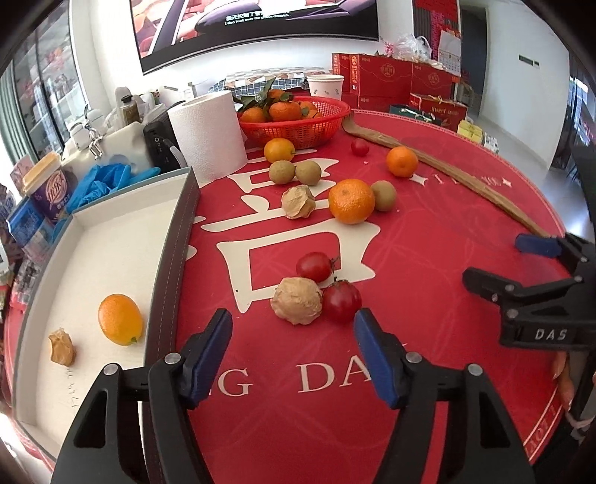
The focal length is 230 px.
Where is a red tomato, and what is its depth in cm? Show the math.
Position in the image: (341, 301)
Opposite edges: (328, 318), (352, 284)
Apparent span = sqrt((352 - 328)^2 + (318 - 284)^2) = 42 px
True span: about 2.5 cm
Distance = focal length * true span / apparent span = 230 * 2.5 / 42 = 13.7 cm
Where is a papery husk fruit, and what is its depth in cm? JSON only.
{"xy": [297, 299], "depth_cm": 12.3}
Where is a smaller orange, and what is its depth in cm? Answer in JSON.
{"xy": [402, 161], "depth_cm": 20.6}
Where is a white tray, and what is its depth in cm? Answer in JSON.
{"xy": [111, 238], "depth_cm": 20.6}
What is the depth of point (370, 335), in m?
0.088
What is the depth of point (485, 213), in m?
0.183
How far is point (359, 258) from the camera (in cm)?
16.2
